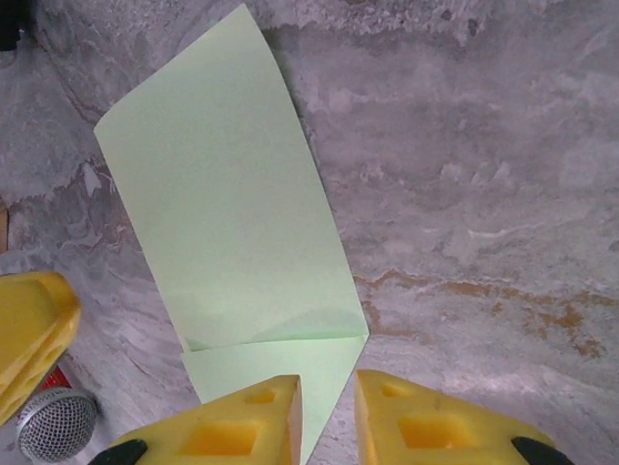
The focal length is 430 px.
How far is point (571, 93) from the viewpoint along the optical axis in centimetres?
7.9

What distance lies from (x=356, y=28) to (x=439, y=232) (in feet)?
0.180

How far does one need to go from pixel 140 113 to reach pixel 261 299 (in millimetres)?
97

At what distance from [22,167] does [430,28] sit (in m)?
0.341

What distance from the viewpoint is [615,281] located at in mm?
81

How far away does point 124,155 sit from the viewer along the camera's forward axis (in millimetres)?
206

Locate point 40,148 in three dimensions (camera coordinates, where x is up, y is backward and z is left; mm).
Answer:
(57, -294, 180)

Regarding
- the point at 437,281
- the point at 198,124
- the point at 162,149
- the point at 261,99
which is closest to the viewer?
the point at 437,281

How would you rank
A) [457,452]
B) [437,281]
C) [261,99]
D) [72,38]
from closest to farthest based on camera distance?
[457,452]
[437,281]
[261,99]
[72,38]

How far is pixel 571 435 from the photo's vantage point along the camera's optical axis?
94 millimetres

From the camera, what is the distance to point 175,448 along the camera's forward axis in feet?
0.208

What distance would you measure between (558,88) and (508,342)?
0.185 feet

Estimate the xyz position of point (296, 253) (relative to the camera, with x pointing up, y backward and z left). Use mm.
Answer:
(-7, -140, 4)

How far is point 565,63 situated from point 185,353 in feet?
0.637

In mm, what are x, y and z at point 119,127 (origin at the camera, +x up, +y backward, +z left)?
(49, -203, 88)

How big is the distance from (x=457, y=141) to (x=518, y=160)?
0.55 inches

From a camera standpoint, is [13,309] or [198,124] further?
[198,124]

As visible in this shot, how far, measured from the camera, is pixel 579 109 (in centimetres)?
7.9

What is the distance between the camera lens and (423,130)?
102 millimetres

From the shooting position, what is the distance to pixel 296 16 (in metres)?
0.119

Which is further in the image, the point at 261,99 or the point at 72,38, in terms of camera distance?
the point at 72,38

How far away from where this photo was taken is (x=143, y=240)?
0.214 m

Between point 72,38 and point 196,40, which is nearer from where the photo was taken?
point 196,40
